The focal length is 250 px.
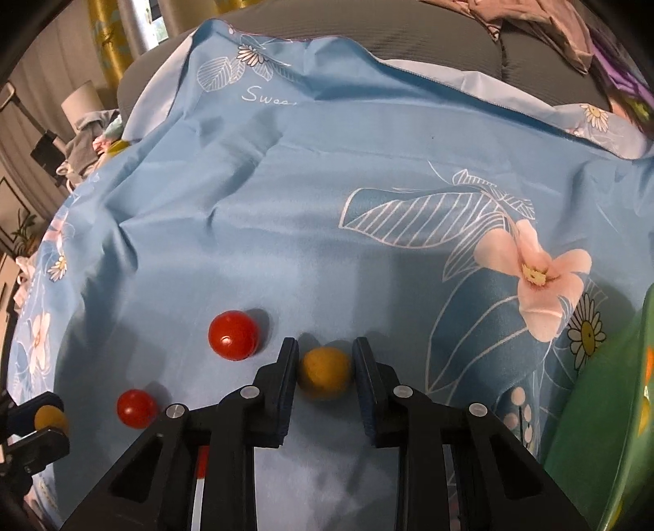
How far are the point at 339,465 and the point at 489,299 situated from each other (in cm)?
10.7

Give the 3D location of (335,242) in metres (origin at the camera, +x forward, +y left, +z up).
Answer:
(0.141, -0.006, 0.021)

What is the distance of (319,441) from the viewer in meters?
0.105

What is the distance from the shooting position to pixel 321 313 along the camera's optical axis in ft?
0.450

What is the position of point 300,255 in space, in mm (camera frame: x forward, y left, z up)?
(146, 15, 14)

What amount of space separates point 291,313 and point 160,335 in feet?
0.310

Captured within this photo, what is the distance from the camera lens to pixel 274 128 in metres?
0.245

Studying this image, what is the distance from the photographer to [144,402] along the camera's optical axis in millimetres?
105

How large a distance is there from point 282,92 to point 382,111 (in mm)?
166

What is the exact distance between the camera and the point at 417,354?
121mm

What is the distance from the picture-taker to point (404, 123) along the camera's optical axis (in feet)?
0.788

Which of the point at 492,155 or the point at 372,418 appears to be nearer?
the point at 372,418

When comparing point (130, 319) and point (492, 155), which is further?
point (492, 155)

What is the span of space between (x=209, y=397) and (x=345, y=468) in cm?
8.3

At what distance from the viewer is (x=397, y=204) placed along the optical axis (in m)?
0.131

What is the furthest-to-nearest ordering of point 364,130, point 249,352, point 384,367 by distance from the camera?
point 364,130
point 249,352
point 384,367

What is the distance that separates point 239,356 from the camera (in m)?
0.121
